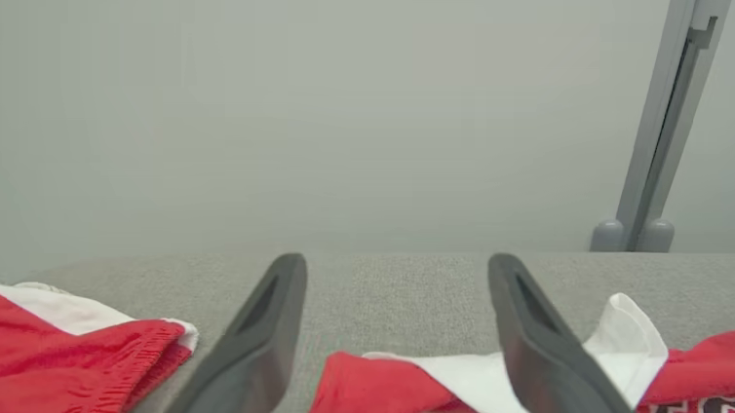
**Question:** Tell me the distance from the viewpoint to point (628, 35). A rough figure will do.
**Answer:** 52 centimetres

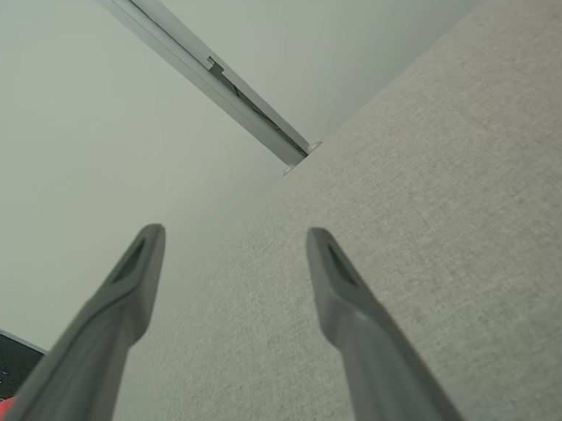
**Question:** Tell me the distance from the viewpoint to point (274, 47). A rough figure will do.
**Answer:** 62 centimetres

